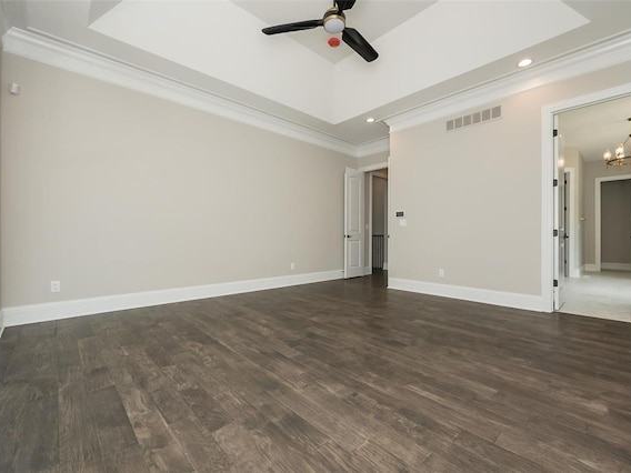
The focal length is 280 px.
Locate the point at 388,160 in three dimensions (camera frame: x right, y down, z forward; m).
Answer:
(1.50, -1.55, 5.71)

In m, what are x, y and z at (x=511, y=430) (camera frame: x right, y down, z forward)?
(0.96, 0.95, 1.35)

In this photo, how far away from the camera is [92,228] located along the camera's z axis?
3.52 m

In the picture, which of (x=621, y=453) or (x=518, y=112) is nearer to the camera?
(x=621, y=453)

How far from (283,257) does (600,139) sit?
291 inches

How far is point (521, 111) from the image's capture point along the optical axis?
144 inches

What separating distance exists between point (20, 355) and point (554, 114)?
6.01 m

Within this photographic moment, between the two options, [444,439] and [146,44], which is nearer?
[444,439]

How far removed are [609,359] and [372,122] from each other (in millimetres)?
4571

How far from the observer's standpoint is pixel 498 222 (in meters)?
3.86

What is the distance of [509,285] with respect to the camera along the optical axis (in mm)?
3741

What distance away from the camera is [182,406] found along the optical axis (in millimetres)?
1612

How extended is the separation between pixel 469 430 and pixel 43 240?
4.30 meters

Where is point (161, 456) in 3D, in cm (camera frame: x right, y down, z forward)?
(-65, 94, 124)

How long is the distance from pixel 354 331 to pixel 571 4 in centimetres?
374

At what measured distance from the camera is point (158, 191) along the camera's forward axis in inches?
157

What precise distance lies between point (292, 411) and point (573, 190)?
26.6 feet

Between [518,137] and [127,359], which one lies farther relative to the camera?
[518,137]

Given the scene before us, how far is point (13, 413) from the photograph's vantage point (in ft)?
5.18

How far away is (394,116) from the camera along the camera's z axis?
4.95m

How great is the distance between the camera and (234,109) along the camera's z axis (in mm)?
4700

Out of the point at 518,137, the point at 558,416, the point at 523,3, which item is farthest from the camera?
the point at 518,137

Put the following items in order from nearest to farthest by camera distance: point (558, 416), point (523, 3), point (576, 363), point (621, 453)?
1. point (621, 453)
2. point (558, 416)
3. point (576, 363)
4. point (523, 3)
